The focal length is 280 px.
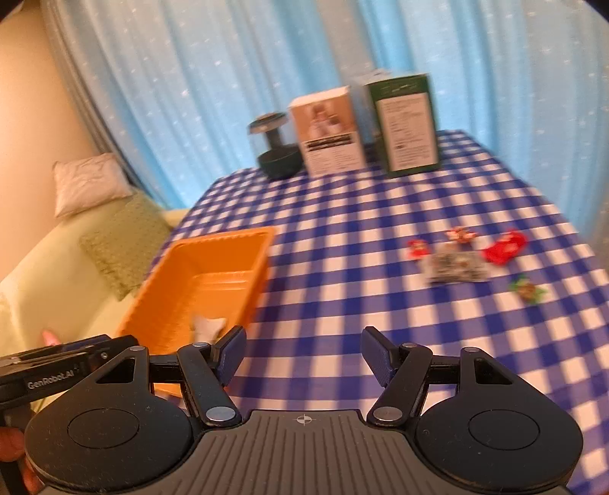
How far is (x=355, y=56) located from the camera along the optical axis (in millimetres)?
606

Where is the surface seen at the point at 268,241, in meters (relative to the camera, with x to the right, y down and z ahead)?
(-0.050, -0.032, 0.403)

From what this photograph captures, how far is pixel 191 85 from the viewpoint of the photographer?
34.98 inches

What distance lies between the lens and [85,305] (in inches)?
42.39

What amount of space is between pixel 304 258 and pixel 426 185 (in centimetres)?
27.0

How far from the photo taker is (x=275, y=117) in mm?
637

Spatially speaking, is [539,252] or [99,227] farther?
[99,227]

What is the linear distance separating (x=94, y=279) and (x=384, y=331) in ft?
4.546

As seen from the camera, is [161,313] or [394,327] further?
[161,313]

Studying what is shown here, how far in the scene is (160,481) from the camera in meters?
0.034

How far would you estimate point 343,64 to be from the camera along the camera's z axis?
633mm

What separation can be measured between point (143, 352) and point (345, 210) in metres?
0.469

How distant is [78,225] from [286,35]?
48.23 inches

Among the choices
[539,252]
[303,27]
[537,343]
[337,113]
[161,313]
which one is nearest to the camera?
[537,343]

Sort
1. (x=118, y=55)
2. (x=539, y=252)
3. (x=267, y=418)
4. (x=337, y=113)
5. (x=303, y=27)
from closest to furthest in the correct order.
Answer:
(x=267, y=418) < (x=539, y=252) < (x=337, y=113) < (x=303, y=27) < (x=118, y=55)

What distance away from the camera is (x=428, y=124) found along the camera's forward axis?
1.530ft

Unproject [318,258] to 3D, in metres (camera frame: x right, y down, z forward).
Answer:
(0.022, -0.008, 0.442)

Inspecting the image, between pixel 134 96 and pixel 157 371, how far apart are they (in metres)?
1.445

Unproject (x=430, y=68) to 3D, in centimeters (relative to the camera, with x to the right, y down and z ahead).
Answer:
(34.4, -53.3, 58.6)

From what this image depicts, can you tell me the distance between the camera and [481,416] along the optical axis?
49mm

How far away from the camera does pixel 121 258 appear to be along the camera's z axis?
1117 mm

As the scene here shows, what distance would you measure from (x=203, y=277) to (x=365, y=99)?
1.475ft
